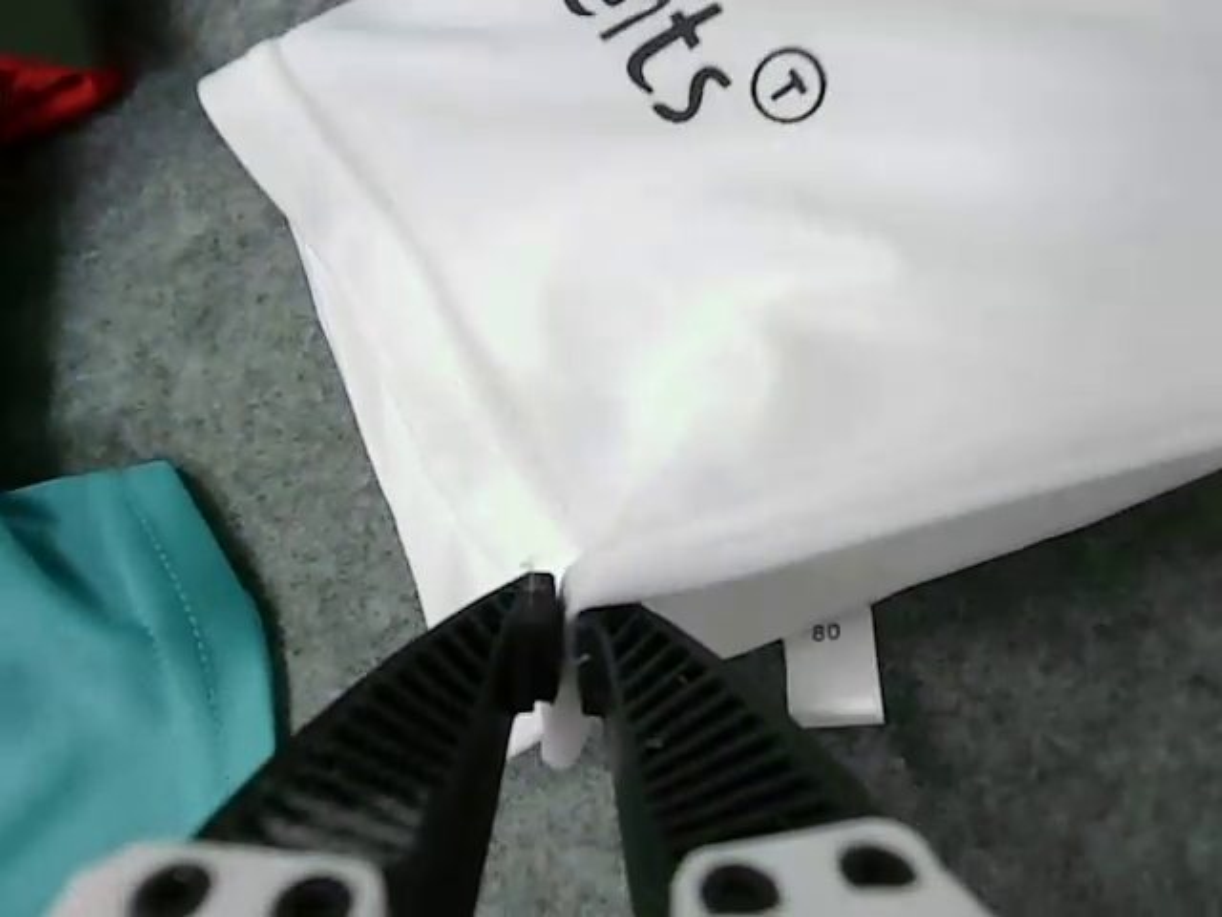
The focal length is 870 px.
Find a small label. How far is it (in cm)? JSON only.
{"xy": [827, 665], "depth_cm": 13.8}
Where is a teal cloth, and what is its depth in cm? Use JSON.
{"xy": [113, 631], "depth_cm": 15.7}
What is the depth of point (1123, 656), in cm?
13.0
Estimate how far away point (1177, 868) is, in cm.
12.5
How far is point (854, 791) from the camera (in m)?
0.087
